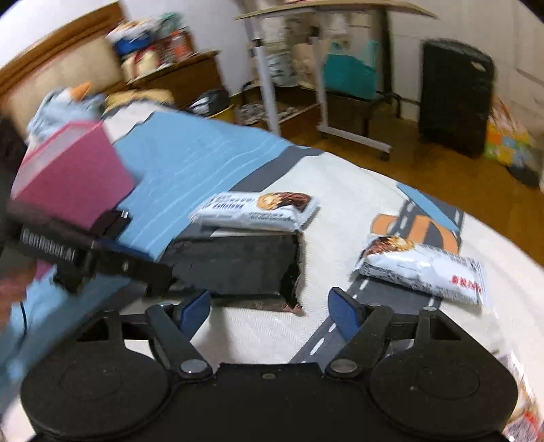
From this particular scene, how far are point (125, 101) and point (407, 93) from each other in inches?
56.61

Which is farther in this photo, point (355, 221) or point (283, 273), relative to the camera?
point (355, 221)

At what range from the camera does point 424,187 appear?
81.7cm

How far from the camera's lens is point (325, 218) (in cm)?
20.6

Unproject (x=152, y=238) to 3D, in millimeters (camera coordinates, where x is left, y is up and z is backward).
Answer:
(113, -4, -231)

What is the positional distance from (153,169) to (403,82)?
1.383m

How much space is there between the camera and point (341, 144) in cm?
109.3

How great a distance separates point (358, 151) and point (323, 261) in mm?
1015

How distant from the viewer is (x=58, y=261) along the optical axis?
9.7cm

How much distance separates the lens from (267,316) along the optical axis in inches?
6.01

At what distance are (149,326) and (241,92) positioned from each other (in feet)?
6.137

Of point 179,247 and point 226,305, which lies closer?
point 226,305

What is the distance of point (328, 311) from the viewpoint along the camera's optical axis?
0.147 m

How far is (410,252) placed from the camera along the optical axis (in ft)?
0.457

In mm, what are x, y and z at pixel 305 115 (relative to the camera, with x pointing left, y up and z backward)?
(-170, 522, -1004)

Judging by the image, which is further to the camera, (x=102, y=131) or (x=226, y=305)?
(x=102, y=131)

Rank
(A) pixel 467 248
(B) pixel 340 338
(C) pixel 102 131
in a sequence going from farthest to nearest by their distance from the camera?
(C) pixel 102 131
(A) pixel 467 248
(B) pixel 340 338

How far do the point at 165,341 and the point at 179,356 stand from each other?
0.034 ft

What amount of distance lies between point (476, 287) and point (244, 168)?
253mm

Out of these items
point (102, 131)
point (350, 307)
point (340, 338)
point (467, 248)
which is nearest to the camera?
point (350, 307)

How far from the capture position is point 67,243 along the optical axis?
0.101 m

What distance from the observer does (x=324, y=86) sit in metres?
1.075

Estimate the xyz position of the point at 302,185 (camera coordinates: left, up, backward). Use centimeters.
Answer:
(-3.5, 4.8, -24.2)
